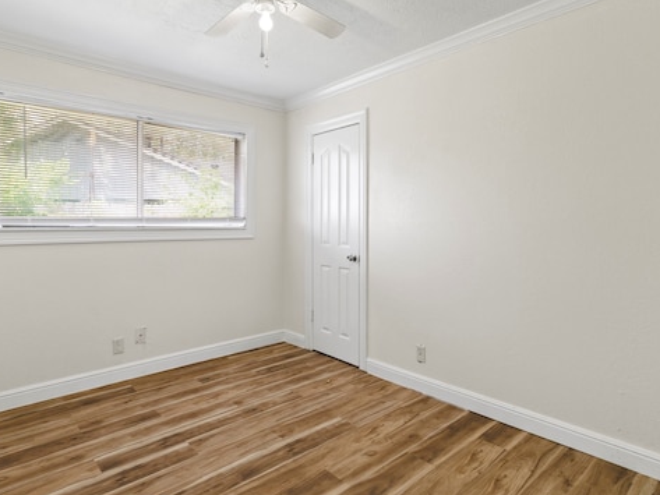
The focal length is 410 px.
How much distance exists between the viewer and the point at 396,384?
3265 mm

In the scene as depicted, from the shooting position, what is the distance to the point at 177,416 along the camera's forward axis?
2.78 metres

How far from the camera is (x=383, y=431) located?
2558 mm

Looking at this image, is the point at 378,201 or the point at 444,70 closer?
the point at 444,70

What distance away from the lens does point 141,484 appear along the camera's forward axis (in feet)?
6.81

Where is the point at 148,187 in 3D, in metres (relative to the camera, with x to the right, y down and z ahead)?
(-1.53, -0.51, 3.49)

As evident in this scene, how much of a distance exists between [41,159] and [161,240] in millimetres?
1023

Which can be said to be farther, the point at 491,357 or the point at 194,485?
the point at 491,357

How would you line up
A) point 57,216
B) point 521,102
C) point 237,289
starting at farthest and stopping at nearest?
point 237,289 > point 57,216 > point 521,102

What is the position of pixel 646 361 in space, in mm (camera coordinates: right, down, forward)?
(1592, 571, 2058)

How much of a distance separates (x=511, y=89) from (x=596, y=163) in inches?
27.5

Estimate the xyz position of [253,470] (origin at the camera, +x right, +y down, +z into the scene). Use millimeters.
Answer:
(-394, 1149, 2184)

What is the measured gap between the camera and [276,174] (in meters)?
4.29

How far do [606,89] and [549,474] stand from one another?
6.62 feet

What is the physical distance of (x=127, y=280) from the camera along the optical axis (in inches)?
133

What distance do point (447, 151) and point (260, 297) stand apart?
2.36 metres

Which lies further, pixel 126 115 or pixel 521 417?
pixel 126 115

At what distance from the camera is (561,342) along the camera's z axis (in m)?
2.36

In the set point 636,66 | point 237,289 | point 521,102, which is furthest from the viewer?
point 237,289

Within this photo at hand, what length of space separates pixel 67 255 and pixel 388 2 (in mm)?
2814

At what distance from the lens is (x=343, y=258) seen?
12.2 feet

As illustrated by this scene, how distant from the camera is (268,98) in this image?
4115 millimetres

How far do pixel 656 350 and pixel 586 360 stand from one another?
33cm
